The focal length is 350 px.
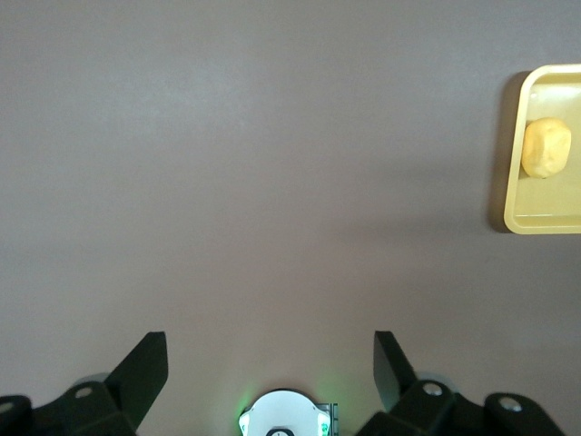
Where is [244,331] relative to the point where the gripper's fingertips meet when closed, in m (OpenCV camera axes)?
(-0.083, 0.150, 0.513)

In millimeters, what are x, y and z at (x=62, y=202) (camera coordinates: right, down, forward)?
(-416, -36, 628)

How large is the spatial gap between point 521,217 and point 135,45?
0.703m

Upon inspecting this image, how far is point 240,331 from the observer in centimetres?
67.7

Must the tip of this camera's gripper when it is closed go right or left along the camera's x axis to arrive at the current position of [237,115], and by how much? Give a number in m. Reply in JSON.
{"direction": "left", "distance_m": 0.082}

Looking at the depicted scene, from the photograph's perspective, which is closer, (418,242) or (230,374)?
(418,242)

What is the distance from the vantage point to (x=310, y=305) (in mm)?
657

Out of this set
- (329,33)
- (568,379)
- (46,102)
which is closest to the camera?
(329,33)

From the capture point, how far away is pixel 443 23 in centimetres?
53.3

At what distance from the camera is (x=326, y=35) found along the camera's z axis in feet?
1.787

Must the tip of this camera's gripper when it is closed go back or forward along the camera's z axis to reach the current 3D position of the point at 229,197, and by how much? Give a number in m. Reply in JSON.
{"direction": "forward", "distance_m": 0.450}

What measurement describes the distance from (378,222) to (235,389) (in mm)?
440

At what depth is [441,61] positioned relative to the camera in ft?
1.792

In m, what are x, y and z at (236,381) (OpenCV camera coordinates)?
(-0.114, 0.320, 0.705)

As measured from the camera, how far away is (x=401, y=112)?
0.567 meters

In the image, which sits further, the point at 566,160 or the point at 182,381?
the point at 182,381

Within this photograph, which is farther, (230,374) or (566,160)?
(230,374)

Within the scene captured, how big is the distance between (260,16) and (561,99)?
1.619ft

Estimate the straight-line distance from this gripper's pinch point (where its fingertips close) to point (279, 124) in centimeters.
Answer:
47.2

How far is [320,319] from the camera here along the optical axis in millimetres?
663

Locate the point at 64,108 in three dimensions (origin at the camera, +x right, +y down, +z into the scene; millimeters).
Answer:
(-386, -191, 588)

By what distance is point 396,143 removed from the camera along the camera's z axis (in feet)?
1.902

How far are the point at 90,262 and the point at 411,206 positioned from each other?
0.596 metres

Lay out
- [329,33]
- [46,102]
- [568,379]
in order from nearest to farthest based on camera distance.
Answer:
1. [329,33]
2. [46,102]
3. [568,379]

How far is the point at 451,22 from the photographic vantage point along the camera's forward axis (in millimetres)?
532

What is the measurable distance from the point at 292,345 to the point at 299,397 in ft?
0.345

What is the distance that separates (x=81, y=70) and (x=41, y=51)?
0.223 ft
